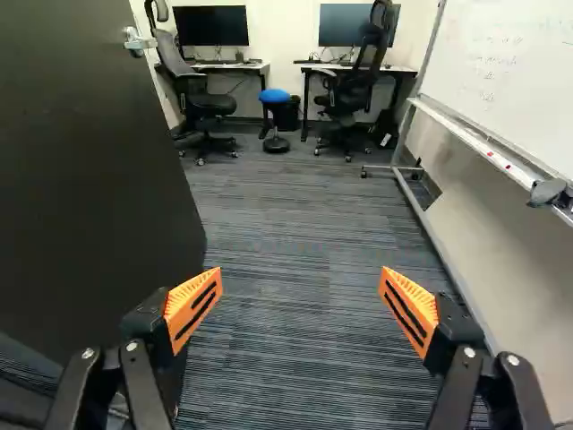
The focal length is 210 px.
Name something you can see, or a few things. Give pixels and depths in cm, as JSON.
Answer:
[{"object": "wheeled whiteboard", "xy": [501, 73], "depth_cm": 83.6}, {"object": "blue stool", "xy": [275, 97], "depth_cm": 206.1}, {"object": "dark door", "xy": [89, 171], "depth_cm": 46.5}]

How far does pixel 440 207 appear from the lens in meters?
1.394

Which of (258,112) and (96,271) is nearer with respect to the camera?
(96,271)

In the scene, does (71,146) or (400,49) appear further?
(400,49)

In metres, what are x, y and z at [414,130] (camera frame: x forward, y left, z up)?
(2.196, -1.249, 0.973)

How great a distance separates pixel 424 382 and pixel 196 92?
2811mm

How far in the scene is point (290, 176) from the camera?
2040mm

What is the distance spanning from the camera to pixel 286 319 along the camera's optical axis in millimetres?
1018

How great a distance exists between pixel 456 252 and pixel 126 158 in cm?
155.1

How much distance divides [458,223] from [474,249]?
0.635 ft

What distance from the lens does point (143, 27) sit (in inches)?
82.98

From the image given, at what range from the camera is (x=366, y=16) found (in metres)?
2.183

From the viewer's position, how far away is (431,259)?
130.5 centimetres

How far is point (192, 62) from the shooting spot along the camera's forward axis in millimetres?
2488

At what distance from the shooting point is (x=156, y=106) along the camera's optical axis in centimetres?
80.4

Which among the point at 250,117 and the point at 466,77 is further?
the point at 250,117

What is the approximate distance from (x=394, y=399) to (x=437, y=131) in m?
1.943

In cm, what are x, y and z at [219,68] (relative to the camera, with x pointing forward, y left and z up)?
(224.0, 78.9, 164.9)
